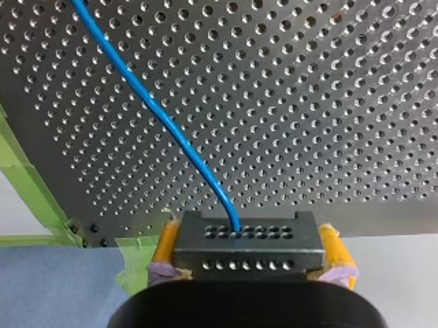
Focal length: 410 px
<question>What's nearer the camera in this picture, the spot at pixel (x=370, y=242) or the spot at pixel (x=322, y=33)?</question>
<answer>spot at pixel (x=322, y=33)</answer>
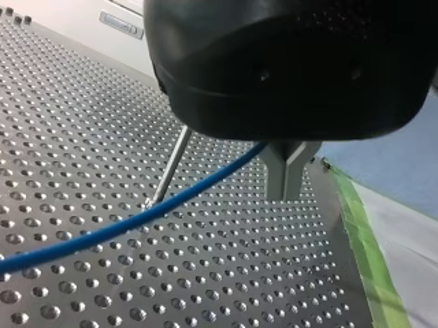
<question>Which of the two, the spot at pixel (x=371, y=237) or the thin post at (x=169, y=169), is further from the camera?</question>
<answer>spot at pixel (x=371, y=237)</answer>
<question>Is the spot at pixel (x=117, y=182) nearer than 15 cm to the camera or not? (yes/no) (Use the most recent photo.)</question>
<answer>No</answer>
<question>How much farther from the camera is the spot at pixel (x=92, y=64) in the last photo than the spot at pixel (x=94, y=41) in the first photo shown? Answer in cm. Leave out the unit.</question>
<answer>25.2</answer>
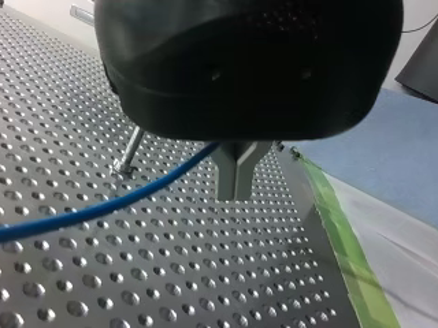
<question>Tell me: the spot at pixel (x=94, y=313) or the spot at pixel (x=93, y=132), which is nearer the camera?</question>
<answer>spot at pixel (x=94, y=313)</answer>
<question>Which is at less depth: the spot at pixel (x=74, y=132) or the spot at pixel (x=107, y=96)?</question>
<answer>spot at pixel (x=74, y=132)</answer>
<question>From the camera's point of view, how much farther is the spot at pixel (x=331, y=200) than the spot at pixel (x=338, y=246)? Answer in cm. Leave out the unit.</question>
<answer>14.3</answer>
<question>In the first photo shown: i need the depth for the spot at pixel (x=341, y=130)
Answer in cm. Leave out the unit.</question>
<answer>39.7</answer>
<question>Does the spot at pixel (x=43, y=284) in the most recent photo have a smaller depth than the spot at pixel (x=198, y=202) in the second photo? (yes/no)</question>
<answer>Yes</answer>
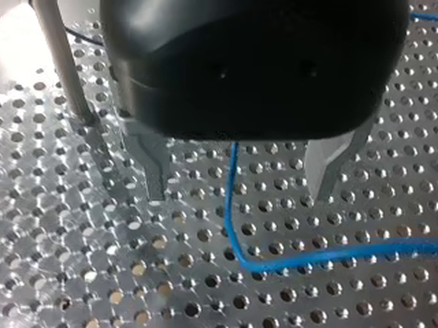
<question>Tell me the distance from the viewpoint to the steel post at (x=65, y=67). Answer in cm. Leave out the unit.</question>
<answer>24.5</answer>
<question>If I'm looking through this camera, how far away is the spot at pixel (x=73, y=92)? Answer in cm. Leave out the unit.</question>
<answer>26.4</answer>
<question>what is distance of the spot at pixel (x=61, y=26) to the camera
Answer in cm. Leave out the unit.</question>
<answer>22.2</answer>
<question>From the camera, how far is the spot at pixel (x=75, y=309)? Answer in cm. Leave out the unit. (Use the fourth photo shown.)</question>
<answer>22.9</answer>
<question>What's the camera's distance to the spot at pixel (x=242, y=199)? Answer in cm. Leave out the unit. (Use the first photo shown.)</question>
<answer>47.8</answer>
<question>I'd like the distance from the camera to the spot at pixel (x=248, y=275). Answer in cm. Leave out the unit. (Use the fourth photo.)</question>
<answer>24.7</answer>
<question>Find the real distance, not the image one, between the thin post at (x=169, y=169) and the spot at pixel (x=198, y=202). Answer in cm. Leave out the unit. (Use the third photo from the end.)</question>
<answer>6.4</answer>
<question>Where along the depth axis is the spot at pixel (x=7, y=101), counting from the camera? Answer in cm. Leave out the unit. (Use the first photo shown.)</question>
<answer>42.6</answer>
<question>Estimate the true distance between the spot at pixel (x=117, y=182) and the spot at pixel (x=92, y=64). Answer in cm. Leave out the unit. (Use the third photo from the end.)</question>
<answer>32.9</answer>
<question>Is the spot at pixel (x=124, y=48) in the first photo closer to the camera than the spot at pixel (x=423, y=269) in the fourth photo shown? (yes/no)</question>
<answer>No</answer>
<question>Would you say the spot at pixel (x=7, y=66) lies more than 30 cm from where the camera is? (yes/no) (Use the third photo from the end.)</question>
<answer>Yes</answer>
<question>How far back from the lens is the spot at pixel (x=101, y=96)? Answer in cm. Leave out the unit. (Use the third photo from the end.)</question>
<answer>51.9</answer>
